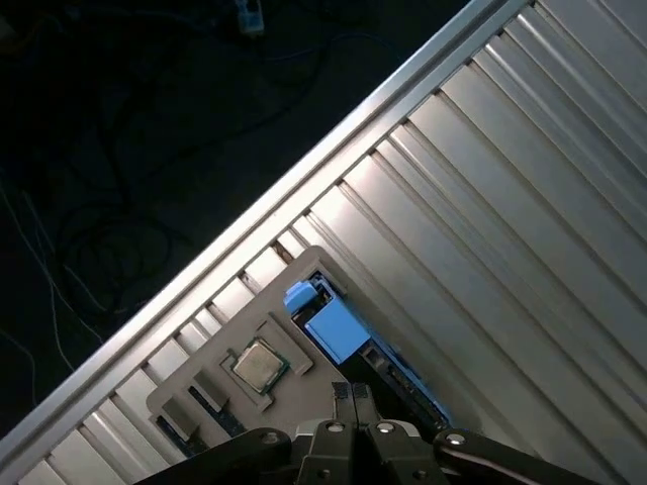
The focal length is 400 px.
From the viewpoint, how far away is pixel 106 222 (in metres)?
1.19

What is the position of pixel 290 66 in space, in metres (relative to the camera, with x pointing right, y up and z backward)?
(-0.098, 0.542, -1.187)

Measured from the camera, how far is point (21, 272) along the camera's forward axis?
47.71 inches

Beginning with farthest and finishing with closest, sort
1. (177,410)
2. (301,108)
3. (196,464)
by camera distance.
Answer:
(301,108) > (177,410) > (196,464)

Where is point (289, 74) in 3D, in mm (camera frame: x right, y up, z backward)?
(-101, 517, -1186)

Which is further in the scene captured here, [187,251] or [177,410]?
[187,251]

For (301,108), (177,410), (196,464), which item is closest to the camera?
(196,464)

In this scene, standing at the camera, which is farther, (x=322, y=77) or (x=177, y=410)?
(x=322, y=77)

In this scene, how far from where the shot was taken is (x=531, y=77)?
0.35 metres

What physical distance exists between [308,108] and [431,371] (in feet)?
3.27

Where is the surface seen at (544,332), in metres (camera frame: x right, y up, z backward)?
(0.195, -0.075, -0.351)

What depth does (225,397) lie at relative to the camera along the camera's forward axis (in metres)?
0.34

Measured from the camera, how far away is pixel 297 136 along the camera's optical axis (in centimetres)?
118.5

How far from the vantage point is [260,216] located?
356 millimetres

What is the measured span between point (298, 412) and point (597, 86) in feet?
1.29

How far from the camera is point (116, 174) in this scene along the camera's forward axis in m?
1.19

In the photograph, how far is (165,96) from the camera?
1184 mm

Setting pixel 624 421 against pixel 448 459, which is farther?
pixel 624 421

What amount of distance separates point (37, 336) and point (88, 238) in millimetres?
345

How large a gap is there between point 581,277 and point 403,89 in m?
0.23

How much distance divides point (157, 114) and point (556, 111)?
112.4 centimetres

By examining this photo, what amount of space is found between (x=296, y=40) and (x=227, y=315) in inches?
42.33

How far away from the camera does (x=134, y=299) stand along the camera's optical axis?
1199mm
